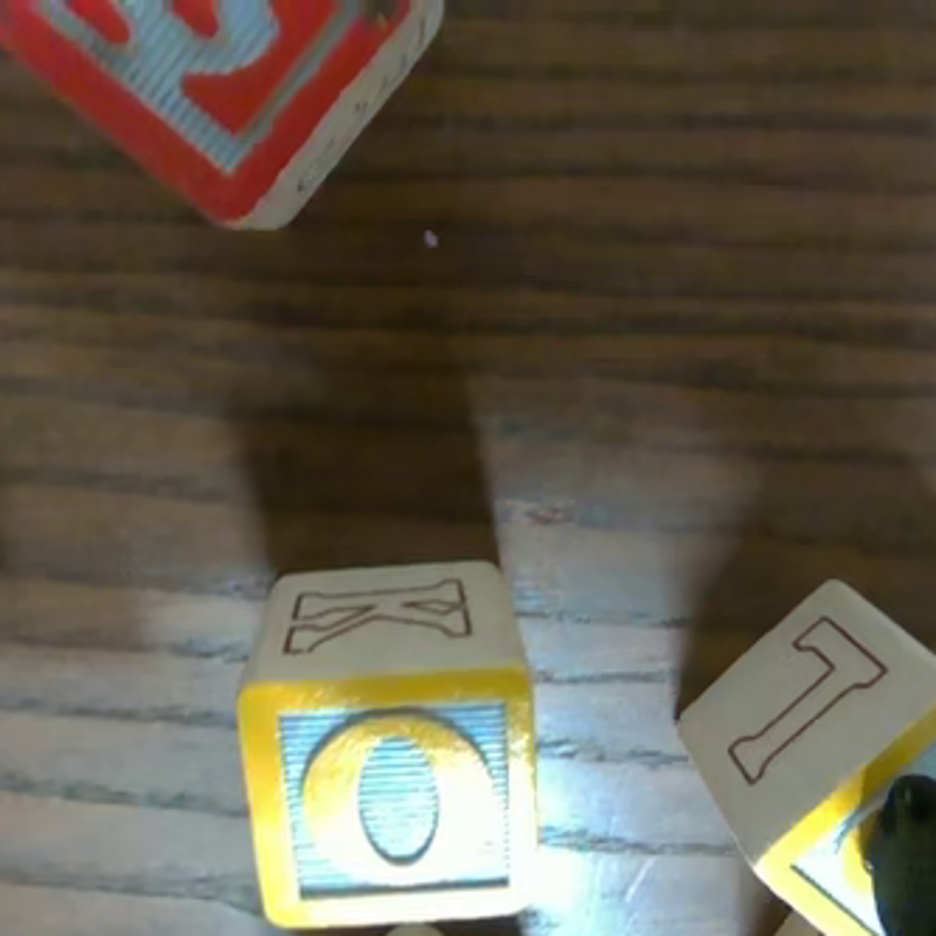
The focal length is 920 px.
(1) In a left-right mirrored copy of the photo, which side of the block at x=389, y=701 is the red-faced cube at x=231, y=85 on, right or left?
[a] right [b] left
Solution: a
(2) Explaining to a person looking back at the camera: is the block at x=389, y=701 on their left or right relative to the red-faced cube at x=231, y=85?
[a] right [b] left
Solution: b
